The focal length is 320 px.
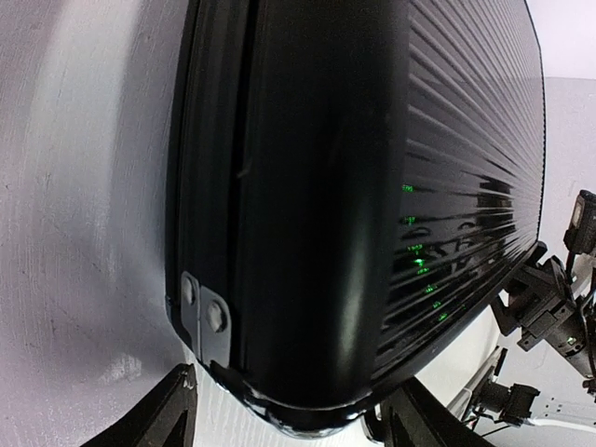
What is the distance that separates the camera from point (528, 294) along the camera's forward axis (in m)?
0.215

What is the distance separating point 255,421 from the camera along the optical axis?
0.404 feet

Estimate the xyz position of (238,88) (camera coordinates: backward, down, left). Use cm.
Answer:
(-4.9, -2.1, 0.8)

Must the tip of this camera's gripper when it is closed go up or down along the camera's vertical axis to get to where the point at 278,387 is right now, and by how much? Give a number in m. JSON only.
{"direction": "up", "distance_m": 0.025}

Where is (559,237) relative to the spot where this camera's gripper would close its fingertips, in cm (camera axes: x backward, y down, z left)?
(-49.1, -0.4, -66.6)

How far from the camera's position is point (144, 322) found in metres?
0.085

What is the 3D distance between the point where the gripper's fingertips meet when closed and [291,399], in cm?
5.2

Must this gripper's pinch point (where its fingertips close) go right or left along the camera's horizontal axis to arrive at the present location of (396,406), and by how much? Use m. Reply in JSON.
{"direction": "right", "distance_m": 0.031}

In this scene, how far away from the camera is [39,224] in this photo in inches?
2.45

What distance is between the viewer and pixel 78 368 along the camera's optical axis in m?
0.072

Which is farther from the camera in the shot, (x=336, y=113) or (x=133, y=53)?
(x=133, y=53)

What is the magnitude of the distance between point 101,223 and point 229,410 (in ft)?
0.293

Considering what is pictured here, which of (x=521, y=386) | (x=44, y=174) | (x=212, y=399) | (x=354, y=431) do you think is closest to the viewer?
(x=44, y=174)

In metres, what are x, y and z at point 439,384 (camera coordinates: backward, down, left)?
(-0.313, 0.197, -0.178)

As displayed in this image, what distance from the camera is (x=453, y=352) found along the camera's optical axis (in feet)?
1.062

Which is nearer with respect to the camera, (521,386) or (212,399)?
(212,399)

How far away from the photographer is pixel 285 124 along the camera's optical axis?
0.143ft

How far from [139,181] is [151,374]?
62mm

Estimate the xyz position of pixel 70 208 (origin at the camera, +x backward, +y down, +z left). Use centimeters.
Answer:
(-6.7, -0.3, 5.6)

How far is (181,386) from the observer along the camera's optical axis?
8.0cm

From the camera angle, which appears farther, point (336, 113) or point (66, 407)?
point (66, 407)

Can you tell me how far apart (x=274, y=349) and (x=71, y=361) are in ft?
0.223

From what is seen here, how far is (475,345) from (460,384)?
0.069 meters

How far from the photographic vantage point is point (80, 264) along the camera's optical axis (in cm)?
7.1

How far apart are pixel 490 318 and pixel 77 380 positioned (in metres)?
0.589

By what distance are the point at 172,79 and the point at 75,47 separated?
0.029 meters

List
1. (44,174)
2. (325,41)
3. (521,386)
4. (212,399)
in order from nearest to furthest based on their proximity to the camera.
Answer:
1. (325,41)
2. (44,174)
3. (212,399)
4. (521,386)
